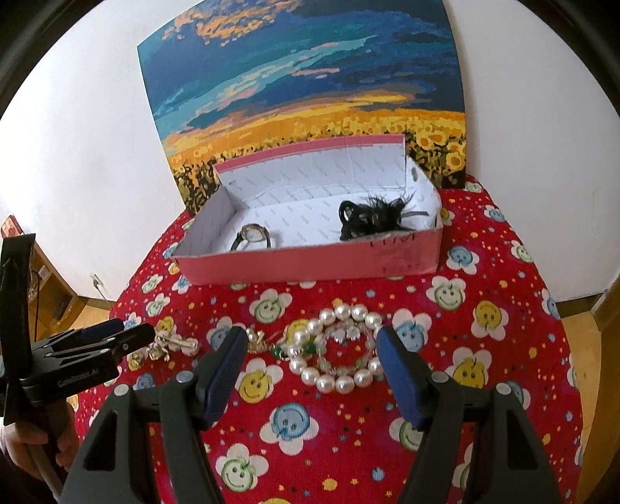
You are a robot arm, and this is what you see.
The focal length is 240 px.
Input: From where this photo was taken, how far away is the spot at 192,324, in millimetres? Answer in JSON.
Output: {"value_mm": 226}
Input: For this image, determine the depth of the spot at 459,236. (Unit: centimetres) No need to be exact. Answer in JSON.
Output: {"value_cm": 23}
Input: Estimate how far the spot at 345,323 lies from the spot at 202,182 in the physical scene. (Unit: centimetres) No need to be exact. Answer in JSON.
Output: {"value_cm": 35}
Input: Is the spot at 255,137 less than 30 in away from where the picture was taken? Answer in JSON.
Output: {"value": true}
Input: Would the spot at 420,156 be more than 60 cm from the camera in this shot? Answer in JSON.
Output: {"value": false}
